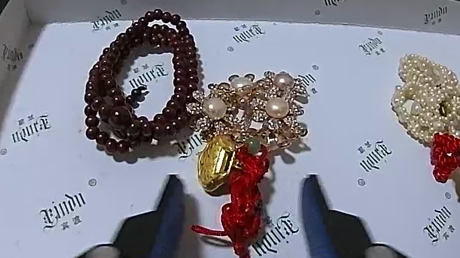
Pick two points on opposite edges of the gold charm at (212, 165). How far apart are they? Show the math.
Physical size ≈ 2.1 cm
Edge pixels: (201, 184), (230, 136)
Size in the image = √((230 - 201)² + (184 - 136)²) = 56 px
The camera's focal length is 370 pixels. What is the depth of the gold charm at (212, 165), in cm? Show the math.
Depth = focal length · physical size / size in the image = 370 · 2.1 / 56 = 13.9 cm
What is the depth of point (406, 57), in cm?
18.6
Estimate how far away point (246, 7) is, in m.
0.193
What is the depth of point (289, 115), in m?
0.152
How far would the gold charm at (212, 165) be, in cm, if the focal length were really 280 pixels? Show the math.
Depth = focal length · physical size / size in the image = 280 · 2.1 / 56 = 10.5 cm
